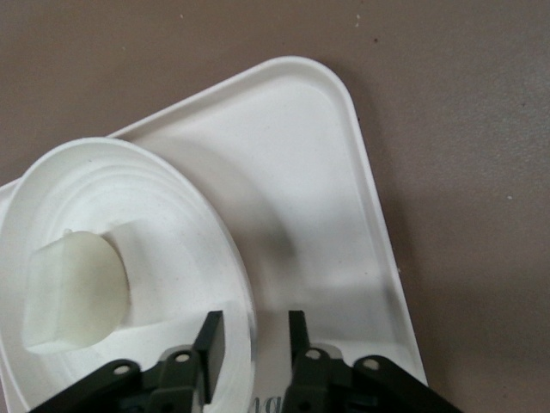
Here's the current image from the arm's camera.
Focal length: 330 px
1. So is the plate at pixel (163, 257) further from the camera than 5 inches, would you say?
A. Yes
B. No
A
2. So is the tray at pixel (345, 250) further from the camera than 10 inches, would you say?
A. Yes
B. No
B
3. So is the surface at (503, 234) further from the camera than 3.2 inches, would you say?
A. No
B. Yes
B
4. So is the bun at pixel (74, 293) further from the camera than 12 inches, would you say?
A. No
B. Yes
A
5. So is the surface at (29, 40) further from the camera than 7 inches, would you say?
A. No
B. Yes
B
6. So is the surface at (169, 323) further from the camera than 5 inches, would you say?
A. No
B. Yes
B
